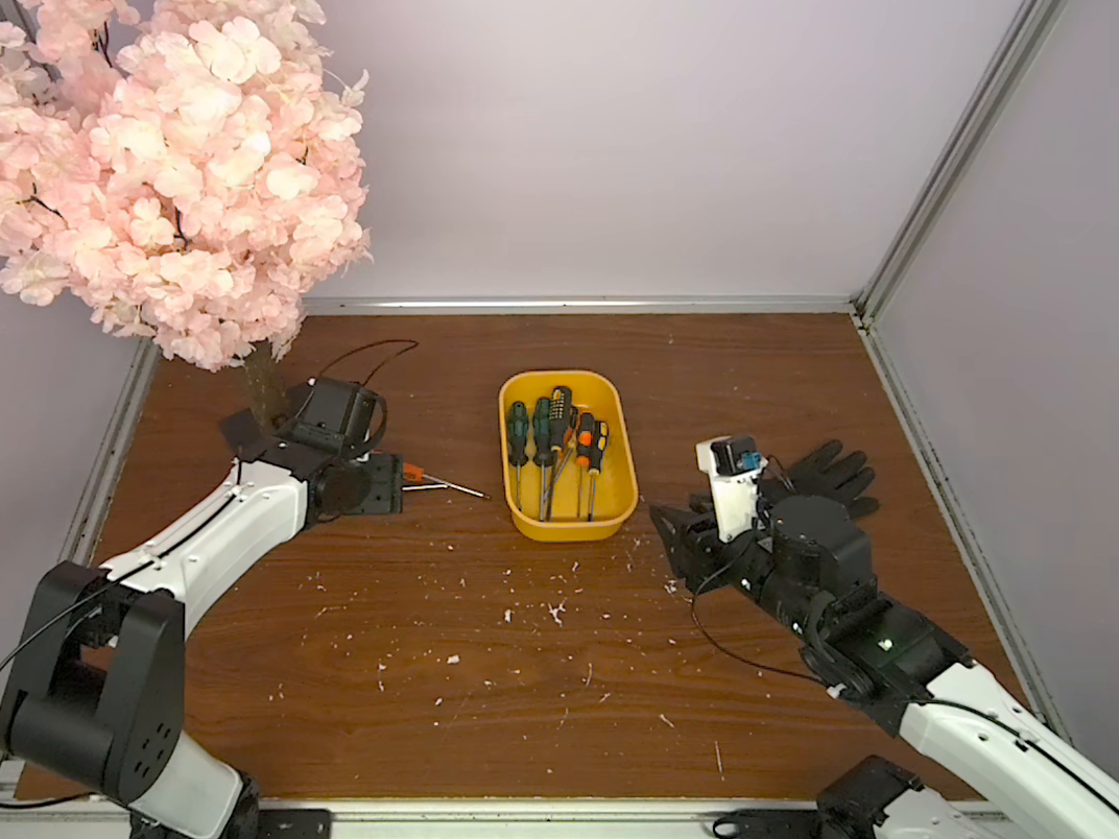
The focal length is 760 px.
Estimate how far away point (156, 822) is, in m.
0.591
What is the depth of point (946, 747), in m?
0.514
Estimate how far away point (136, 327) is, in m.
0.720
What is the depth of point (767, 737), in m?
0.824
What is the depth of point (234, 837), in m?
0.661
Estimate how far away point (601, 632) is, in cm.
89.1
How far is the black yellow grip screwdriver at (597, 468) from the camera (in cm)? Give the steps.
Opposite edges: (593, 519), (601, 417)
Actual span: about 13.9 cm
Span in the image = sqrt((601 - 593)^2 + (519 - 417)^2) = 102 px
Depth = focal length * actual span / span in the image = 760 * 13.9 / 102 = 103.6 cm
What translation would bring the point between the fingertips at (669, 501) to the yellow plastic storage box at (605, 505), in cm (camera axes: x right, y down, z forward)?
-2.8, 4.1, 20.9
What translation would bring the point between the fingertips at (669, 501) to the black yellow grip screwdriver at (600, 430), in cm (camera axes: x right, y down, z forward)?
-2.6, -5.4, 25.5
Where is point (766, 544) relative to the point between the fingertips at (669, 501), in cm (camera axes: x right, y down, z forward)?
5.5, 1.8, -11.5
